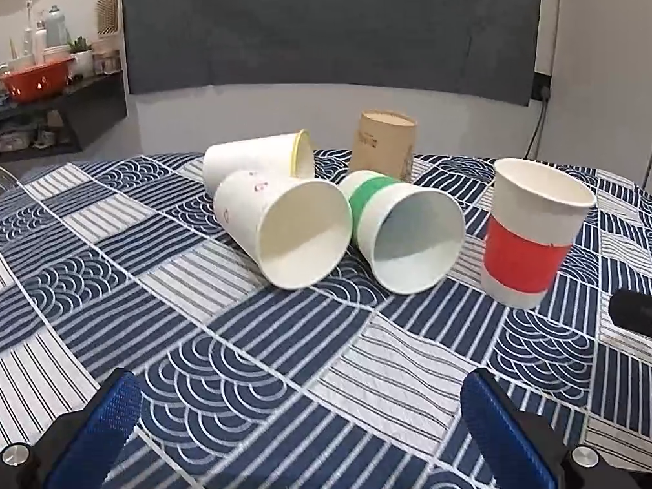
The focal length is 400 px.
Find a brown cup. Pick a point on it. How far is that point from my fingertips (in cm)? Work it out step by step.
Where the fingertips would meet: pixel (297, 365), depth ≈ 13.1 cm
Brown cup: pixel (384, 144), depth ≈ 32.0 cm
Ahead = object depth - fingertip depth = 32.0 - 13.1 = 18.9 cm
Right of the fingertips ≈ 7.3 cm
Down from the fingertips ≈ -13.4 cm
Total distance = √(ahead² + right² + down²) = √(18.9² + 7.3² + (-13.4)²) = 24.3 cm
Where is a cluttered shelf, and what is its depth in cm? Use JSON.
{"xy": [16, 99], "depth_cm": 62.8}
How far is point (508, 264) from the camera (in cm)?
23.8
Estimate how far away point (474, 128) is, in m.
1.030
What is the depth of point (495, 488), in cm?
14.4
